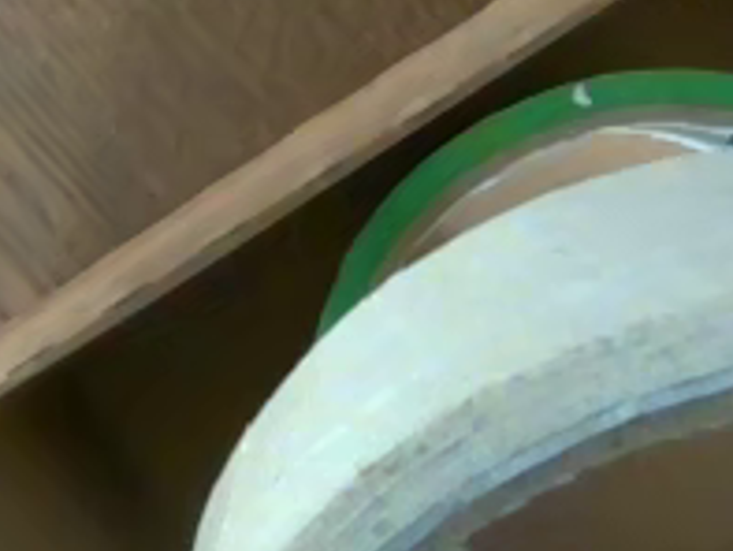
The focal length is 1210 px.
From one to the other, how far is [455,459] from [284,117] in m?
0.136

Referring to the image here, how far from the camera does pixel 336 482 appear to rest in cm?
7.3

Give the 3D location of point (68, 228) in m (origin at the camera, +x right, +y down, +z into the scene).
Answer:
(-0.051, -0.008, 0.203)

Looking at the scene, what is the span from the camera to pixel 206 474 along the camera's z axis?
206mm

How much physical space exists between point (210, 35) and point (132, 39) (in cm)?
1.3

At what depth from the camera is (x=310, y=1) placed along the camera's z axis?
0.199 m

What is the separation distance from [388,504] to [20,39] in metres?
0.151

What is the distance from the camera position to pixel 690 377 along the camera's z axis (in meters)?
0.070

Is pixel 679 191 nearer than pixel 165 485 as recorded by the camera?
Yes

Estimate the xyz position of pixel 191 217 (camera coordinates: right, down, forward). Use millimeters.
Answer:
(-16, -5, 105)

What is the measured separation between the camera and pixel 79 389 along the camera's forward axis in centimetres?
20.5

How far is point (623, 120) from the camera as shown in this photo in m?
0.153

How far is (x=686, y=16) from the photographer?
199 mm

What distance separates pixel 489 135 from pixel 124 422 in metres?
0.089

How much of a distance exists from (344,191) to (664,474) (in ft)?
0.229

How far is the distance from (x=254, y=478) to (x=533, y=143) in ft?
0.261

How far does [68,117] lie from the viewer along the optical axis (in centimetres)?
20.1

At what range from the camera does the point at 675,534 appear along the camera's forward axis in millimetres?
208

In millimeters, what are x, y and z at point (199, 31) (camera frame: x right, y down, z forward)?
(-28, -41, 199)
